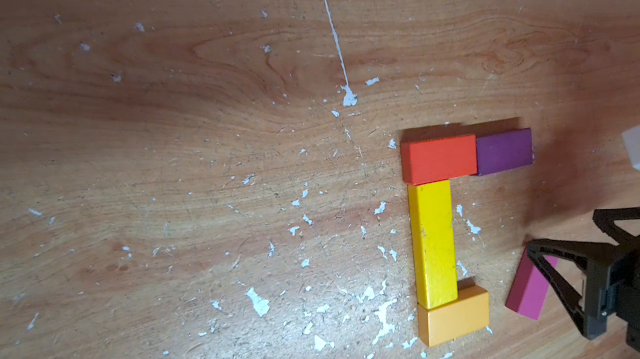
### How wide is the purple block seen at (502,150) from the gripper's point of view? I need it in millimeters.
28 millimeters

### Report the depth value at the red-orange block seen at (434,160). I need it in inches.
That's 9.4 inches.

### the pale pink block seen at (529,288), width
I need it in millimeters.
My estimate is 32 millimeters.

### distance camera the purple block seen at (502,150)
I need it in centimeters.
The camera is 26.3 centimeters from the purple block seen at (502,150).

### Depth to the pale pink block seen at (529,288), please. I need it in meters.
Depth: 0.290 meters.

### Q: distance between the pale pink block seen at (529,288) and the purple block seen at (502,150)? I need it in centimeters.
Somewhere around 11.9 centimeters.

